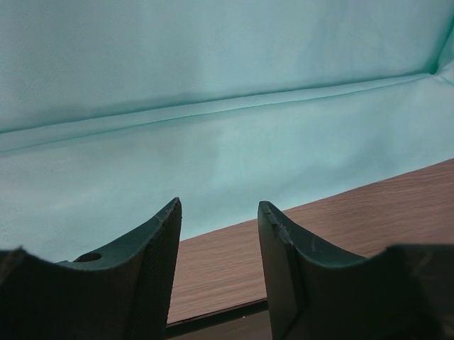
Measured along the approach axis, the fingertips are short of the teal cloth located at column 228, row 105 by 8 centimetres.
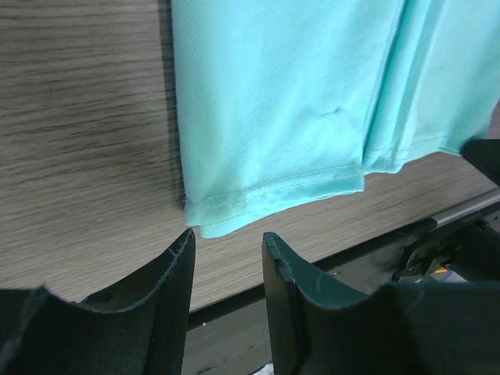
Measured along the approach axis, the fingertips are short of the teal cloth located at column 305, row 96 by 6 centimetres.
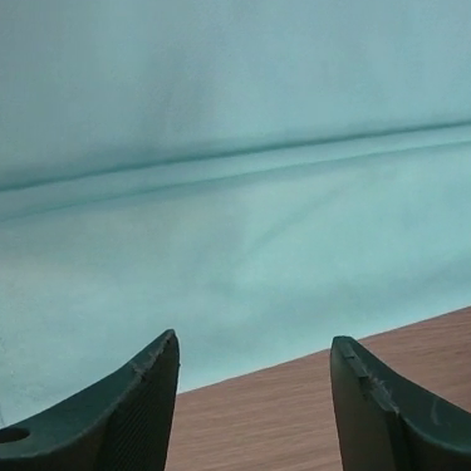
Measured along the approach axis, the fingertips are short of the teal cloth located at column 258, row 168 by 9 centimetres.
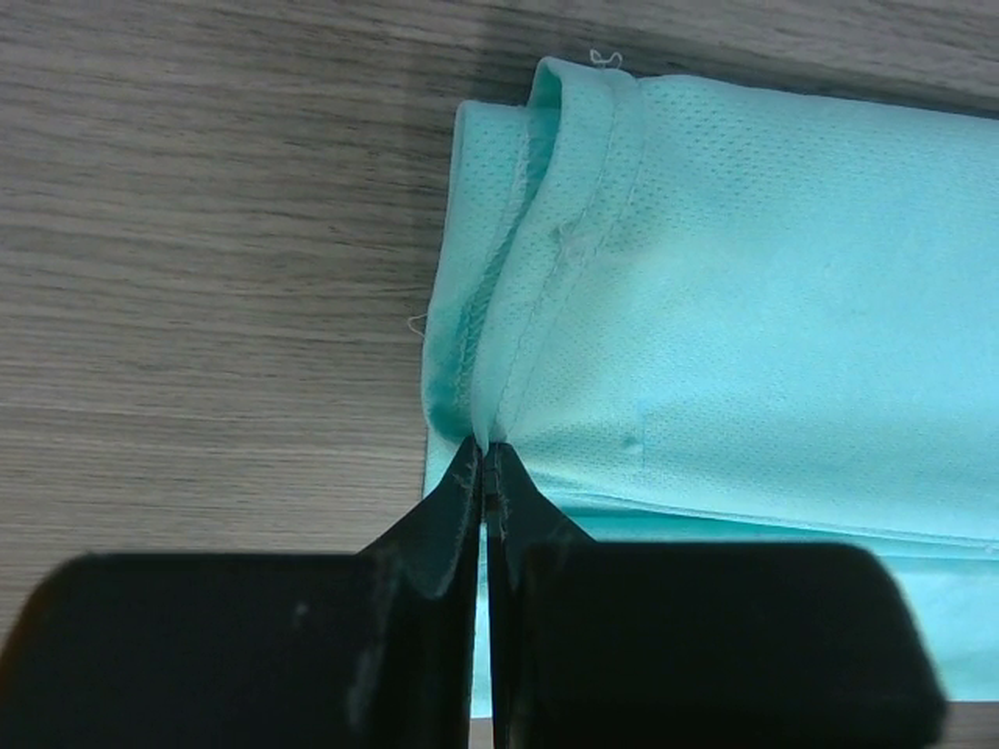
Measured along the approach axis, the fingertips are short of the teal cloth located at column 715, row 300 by 2 centimetres.
